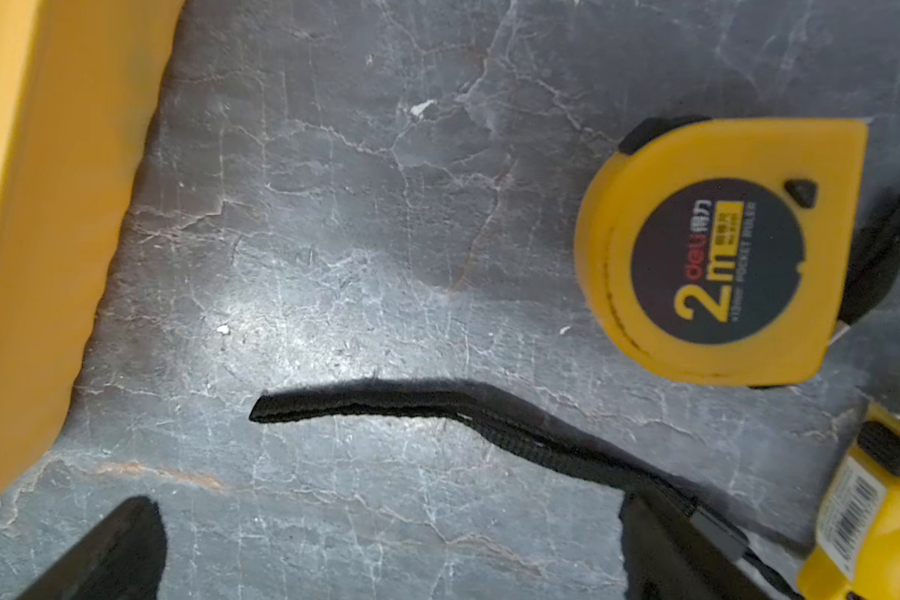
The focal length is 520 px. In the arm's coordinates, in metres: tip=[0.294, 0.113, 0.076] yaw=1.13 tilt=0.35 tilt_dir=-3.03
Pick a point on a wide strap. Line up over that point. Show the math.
Wide strap: at (459, 415)
Going straight down, the gripper lands at: (432, 379)
Error right in the picture ≈ 0.010 m
Error up in the picture ≈ -0.009 m
Picture right, in the arm's axes = (cos(yaw), sin(yaw)) = (cos(1.13), sin(1.13)) = (0.427, 0.904)
Picture up, in the arm's axes = (-sin(yaw), cos(yaw)) = (-0.904, 0.427)
Move = error right × picture right + error up × picture up = 0.010 × (0.427, 0.904) + (-0.009) × (-0.904, 0.427) = (0.012, 0.005) m
Goal = tip + move = (0.294, 0.113) + (0.012, 0.005) = (0.306, 0.118) m
Distance to move = √(0.012² + 0.005²) = 0.013 m
Already lined up (within 0.02 m)? 0.013 < 0.02, so yes
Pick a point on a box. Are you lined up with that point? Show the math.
Box: at (58, 197)
Going straight down, the gripper lands at: (432, 379)
Error right in the picture ≈ -0.088 m
Error up in the picture ≈ 0.056 m
Picture right, in the arm's axes = (cos(yaw), sin(yaw)) = (cos(1.13), sin(1.13)) = (0.427, 0.904)
Picture up, in the arm's axes = (-sin(yaw), cos(yaw)) = (-0.904, 0.427)
Move = error right × picture right + error up × picture up = -0.088 × (0.427, 0.904) + 0.056 × (-0.904, 0.427) = (-0.088, -0.056) m
Goal = tip + move = (0.294, 0.113) + (-0.088, -0.056) = (0.206, 0.057) m
Distance to move = √((-0.088)² + (-0.056)²) = 0.104 m
Lined up (within 0.02 m)? 0.104 ≥ 0.02, so no
